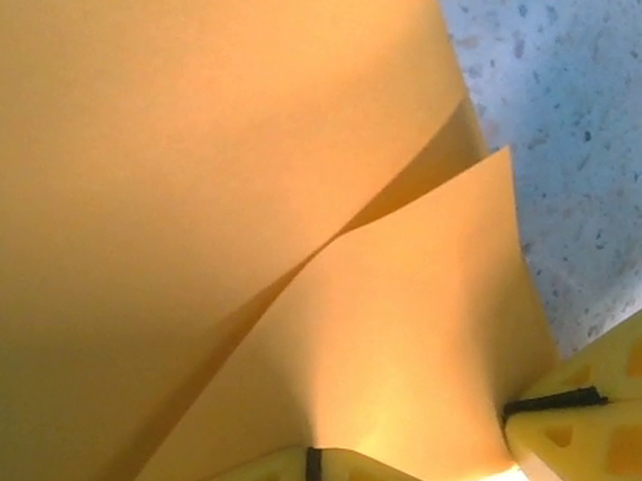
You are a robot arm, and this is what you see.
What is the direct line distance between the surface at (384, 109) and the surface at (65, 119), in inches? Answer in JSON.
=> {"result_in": 1.8}
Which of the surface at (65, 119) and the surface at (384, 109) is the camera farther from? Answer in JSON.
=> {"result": "surface at (384, 109)"}
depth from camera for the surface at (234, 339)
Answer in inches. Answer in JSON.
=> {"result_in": 3.2}
